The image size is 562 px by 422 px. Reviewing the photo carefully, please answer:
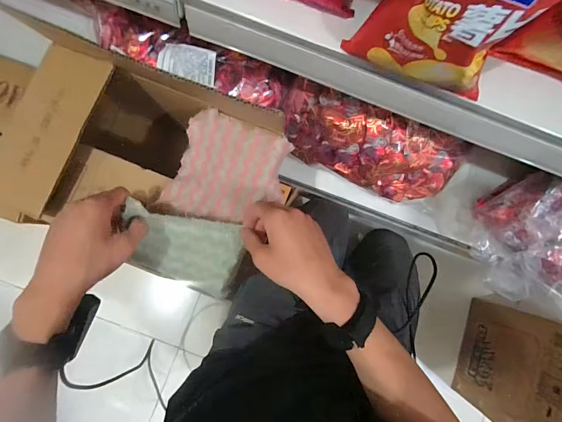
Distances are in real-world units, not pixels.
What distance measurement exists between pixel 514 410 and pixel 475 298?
0.989 feet

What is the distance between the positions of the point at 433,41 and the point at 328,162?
353 mm

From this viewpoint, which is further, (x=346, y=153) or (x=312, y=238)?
(x=346, y=153)

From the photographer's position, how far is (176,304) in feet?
3.037

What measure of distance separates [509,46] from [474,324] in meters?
0.732

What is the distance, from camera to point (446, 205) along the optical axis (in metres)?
0.713

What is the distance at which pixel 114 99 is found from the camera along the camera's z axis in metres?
0.471

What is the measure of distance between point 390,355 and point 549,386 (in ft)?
1.683

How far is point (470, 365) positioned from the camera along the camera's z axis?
0.823 m

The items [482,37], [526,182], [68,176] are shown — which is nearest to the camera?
[482,37]

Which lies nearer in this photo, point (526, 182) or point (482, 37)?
point (482, 37)

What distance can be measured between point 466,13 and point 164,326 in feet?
3.062

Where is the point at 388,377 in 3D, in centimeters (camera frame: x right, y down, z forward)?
(10.9, 16.8, 32.6)

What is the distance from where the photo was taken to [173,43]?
0.539 meters

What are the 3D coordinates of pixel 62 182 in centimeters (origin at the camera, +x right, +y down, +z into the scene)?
(-27.8, -3.6, 40.9)

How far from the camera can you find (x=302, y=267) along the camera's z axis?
33.3 cm

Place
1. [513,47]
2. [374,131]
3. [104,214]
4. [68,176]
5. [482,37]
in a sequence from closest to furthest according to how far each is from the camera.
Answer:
1. [482,37]
2. [104,214]
3. [513,47]
4. [68,176]
5. [374,131]

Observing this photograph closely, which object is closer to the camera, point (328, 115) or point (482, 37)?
point (482, 37)

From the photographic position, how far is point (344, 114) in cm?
56.3

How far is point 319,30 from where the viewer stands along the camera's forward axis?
1.316 ft

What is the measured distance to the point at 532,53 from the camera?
366mm

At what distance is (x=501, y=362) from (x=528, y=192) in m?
0.393

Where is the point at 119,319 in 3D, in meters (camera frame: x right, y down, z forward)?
(-0.417, 0.281, 0.835)
